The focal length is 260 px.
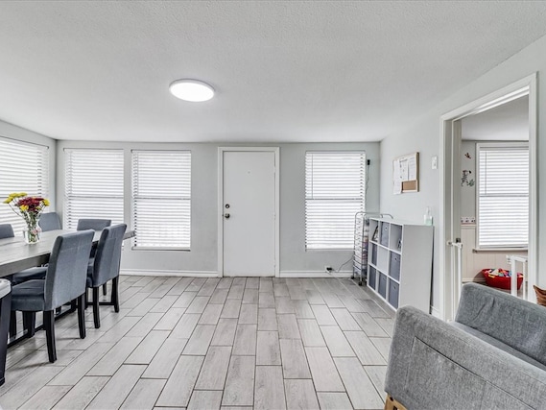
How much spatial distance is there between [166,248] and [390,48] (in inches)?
155

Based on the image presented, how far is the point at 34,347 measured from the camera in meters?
2.09

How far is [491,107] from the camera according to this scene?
7.05ft

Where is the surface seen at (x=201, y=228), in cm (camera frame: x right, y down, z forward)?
(-117, 37, 424)

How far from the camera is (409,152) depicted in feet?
10.8

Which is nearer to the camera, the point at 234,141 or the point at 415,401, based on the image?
the point at 415,401

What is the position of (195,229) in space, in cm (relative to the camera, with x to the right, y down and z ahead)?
(-128, 41, 424)

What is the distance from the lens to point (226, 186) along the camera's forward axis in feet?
13.8

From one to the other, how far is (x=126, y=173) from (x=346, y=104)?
11.5 feet

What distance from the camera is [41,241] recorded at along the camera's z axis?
2.49m

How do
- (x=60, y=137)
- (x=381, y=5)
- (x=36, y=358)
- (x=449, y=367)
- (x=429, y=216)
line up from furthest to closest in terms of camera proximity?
(x=60, y=137), (x=429, y=216), (x=36, y=358), (x=381, y=5), (x=449, y=367)

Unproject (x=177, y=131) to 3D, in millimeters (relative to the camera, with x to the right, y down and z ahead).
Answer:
(-1322, -1011, 3547)

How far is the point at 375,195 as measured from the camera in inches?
169

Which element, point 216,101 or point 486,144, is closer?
point 216,101

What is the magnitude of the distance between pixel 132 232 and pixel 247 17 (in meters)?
2.82

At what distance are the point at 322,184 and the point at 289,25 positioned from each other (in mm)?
3019

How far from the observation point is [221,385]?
5.70 feet

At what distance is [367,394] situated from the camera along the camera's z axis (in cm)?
172

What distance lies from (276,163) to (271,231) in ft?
3.59

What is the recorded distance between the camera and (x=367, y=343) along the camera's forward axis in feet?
7.68

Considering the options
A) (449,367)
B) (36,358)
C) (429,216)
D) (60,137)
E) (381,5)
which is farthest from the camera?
(60,137)

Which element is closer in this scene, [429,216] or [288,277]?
[429,216]

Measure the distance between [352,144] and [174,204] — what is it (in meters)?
3.05
